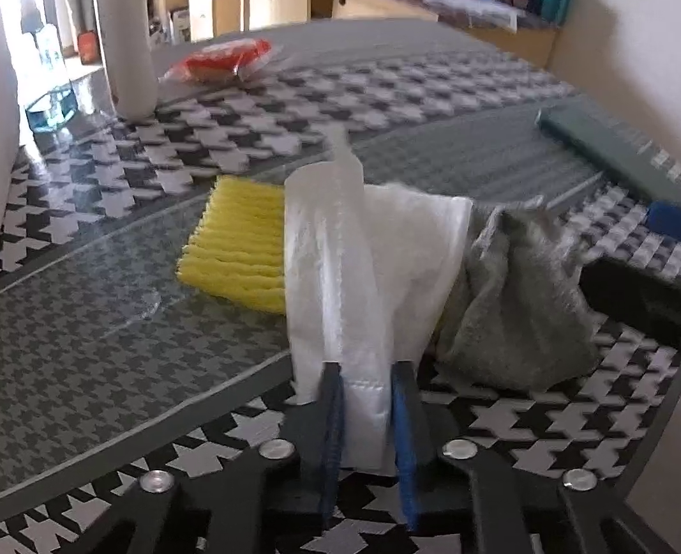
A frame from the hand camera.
1. How far away from the viewer does the spot at (496, 313) sit? Answer in a sentence.
I'd say 13.7 centimeters.
2. From the camera, how far is the spot at (227, 81)? Tell me briefly.
Estimated at 29.0 centimeters.
3. What is the Euclidean distance between the spot at (583, 225) and the spot at (496, 313)? Tell me briefly.
roughly 12.8 centimeters
4. In this picture, how far from the camera is the spot at (256, 127)? Answer in a sentence.
That's 24.6 centimeters.
5. Estimate the extra distance from the camera to the spot at (75, 15) compared with the spot at (182, 324). Answer in a sentence.
Depth difference is 194.6 centimeters.
6. Estimate the distance that separates the spot at (256, 127) and the spot at (227, 81). Answer in a sentence.
I get 8.6 centimeters.
